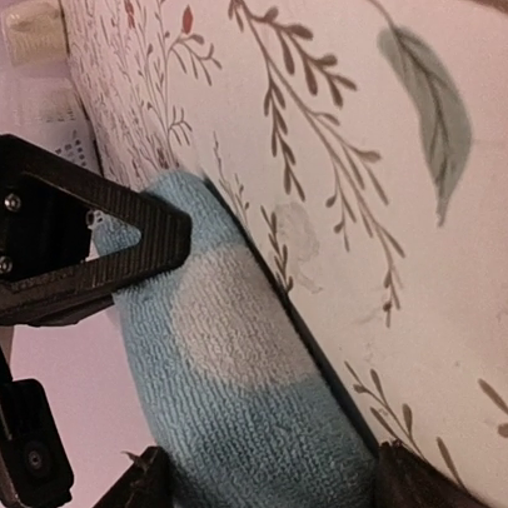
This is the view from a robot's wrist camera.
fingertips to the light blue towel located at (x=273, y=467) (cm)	0.9
